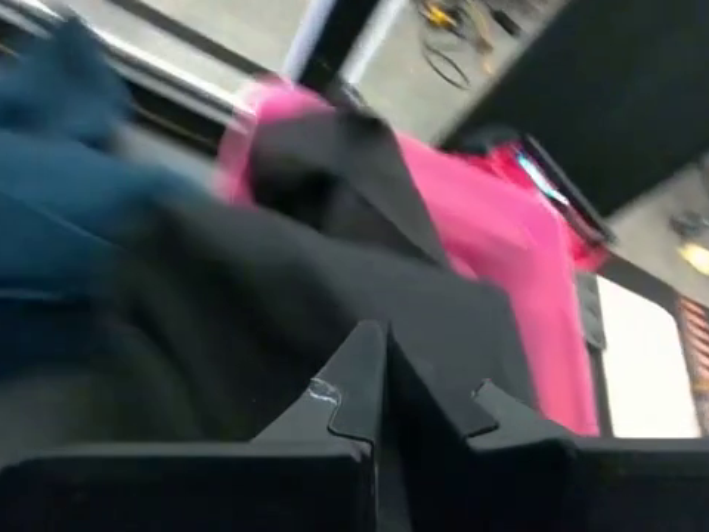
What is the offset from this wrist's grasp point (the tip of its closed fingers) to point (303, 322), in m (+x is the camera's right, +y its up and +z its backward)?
(-0.023, 0.003, -0.020)

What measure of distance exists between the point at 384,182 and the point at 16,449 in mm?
182

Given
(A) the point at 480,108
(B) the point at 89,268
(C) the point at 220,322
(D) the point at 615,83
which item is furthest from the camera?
(A) the point at 480,108

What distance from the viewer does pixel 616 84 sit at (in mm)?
1240

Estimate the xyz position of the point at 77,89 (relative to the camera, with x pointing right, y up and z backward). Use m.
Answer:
(-0.133, 0.085, -0.226)

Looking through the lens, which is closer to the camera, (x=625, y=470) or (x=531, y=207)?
(x=625, y=470)

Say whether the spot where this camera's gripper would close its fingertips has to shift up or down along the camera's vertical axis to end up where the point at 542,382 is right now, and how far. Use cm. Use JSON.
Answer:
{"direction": "down", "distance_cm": 4.2}

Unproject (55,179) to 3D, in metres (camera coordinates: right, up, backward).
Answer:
(-0.109, 0.031, -0.171)

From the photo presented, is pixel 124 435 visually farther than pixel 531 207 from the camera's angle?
No

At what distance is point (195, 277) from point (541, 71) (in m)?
1.400

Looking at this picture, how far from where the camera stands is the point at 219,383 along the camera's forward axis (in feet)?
0.430

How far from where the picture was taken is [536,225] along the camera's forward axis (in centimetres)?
29.2

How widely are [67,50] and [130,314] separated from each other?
0.554ft

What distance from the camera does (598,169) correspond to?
1.397m

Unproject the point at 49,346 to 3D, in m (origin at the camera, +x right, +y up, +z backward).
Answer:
(-0.122, -0.032, -0.189)

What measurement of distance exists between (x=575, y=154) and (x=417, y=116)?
2.177 ft

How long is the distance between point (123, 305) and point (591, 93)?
55.97 inches

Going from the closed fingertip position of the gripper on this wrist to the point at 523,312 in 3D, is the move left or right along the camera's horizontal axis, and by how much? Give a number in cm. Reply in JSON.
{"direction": "right", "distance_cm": 8.6}

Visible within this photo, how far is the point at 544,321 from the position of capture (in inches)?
10.39

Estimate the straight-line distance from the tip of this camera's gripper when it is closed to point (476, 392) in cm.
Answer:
3.9

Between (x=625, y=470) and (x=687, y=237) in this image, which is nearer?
(x=625, y=470)

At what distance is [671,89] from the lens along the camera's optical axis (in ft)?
3.914

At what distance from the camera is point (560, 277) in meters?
0.276

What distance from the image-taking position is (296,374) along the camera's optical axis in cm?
13.2

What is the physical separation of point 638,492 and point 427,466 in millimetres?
43

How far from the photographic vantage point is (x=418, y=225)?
0.732 ft

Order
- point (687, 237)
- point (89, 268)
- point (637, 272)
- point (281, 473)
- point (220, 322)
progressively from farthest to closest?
point (687, 237), point (637, 272), point (89, 268), point (220, 322), point (281, 473)
